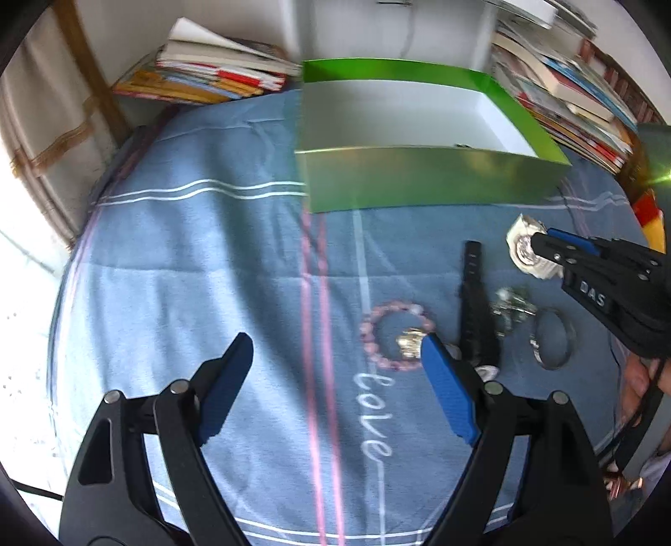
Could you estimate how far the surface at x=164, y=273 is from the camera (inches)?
8.1 inches
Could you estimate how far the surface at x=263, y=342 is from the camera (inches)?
7.0 inches
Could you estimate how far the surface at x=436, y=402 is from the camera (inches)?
6.1 inches
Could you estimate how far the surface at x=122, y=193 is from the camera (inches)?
10.3 inches
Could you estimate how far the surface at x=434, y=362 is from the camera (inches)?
3.8 inches
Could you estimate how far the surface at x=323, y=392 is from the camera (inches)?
6.4 inches
